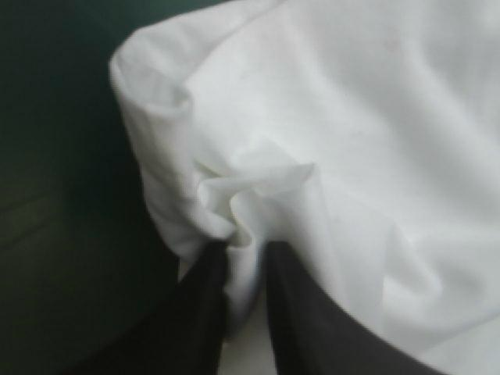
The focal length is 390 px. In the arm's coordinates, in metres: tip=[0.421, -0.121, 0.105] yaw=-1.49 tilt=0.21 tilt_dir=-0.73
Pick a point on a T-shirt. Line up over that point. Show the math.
T-shirt: pixel (352, 156)
Where the gripper would land: (251, 269)
Error right in the picture ≈ 0.041 m
Error up in the picture ≈ 0.031 m
Picture right, in the arm's axes = (cos(yaw), sin(yaw)) = (cos(-1.49), sin(-1.49)) = (0.081, -0.997)
Picture up, in the arm's axes = (-sin(yaw), cos(yaw)) = (0.997, 0.081)
Move = error right × picture right + error up × picture up = 0.041 × (0.081, -0.997) + 0.031 × (0.997, 0.081) = (0.034, -0.038) m
New position = tip + move = (0.421, -0.121) + (0.034, -0.038) = (0.455, -0.159) m
Length of the move = √(0.034² + (-0.038)²) = 0.051 m
Lined up before moving (within 0.02 m)? 0.051 ≥ 0.02, so no
